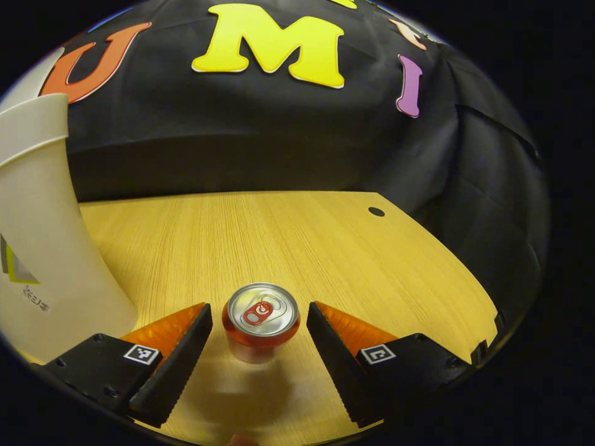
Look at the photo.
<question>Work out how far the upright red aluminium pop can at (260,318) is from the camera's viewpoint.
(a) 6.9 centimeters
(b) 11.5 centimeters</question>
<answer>(b) 11.5 centimeters</answer>
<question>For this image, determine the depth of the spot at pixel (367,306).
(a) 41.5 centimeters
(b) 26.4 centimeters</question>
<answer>(b) 26.4 centimeters</answer>
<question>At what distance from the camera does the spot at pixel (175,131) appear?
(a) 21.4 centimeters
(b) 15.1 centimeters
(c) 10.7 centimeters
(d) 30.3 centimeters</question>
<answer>(d) 30.3 centimeters</answer>
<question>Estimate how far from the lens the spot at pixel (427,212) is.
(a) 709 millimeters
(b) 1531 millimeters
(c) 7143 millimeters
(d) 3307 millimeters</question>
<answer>(a) 709 millimeters</answer>
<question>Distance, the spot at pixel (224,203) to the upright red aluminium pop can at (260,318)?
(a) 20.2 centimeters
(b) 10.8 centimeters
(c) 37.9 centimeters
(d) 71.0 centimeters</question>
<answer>(c) 37.9 centimeters</answer>
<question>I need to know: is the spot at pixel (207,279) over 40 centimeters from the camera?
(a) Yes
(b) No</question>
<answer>(b) No</answer>
